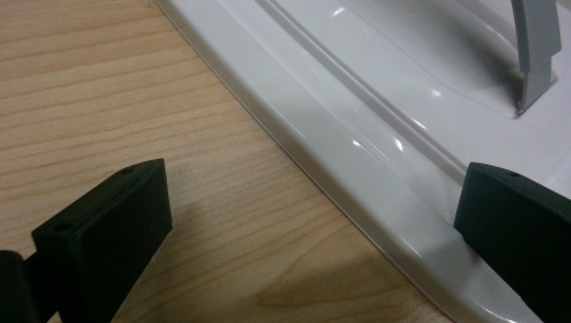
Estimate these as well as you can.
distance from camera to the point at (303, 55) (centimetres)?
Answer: 12.9
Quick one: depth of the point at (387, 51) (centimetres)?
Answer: 13.4
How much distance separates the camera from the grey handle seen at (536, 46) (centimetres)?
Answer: 10.4
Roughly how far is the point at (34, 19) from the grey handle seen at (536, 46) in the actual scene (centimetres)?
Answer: 21.1
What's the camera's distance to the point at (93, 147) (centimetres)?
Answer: 11.3
